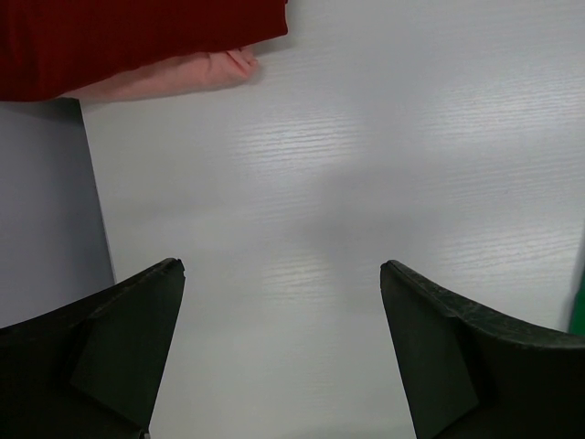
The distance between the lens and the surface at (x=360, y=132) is 30cm.
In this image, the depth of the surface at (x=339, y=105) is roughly 30cm.
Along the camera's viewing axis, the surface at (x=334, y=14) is 29cm out.
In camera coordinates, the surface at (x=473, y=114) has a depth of 29cm.
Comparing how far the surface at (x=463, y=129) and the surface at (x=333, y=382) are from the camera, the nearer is the surface at (x=463, y=129).
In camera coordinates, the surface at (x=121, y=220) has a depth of 33cm.
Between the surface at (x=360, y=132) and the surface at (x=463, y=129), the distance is 8cm.
